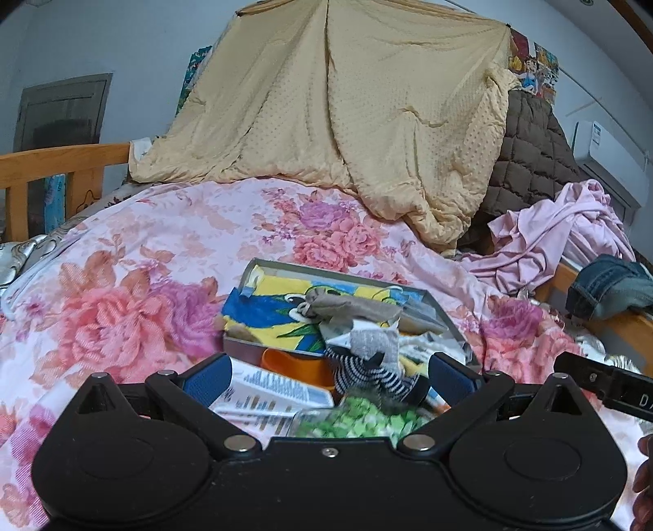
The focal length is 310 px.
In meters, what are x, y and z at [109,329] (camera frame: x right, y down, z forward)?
(-0.229, 0.050, 0.256)

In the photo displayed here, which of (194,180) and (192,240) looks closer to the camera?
(192,240)

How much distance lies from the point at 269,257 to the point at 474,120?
30.07 inches

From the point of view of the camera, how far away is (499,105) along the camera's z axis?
0.74m

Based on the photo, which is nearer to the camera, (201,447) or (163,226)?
(201,447)

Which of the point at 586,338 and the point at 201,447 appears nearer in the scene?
the point at 201,447

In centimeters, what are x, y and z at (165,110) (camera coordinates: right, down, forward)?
(-76.8, -79.6, 110.7)

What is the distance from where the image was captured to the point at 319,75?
0.95 m

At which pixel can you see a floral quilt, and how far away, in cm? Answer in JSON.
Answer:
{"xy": [143, 253], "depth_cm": 38.8}

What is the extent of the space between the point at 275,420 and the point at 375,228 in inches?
25.20

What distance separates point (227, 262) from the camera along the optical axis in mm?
537

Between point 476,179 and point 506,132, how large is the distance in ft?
0.68

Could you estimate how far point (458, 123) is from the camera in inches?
34.83

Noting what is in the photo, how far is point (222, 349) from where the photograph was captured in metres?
0.34

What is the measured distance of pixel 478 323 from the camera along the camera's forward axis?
1.823 ft

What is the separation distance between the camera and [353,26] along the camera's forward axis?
943 millimetres

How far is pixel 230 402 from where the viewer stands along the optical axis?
0.816ft

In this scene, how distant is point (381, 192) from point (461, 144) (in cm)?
33.1
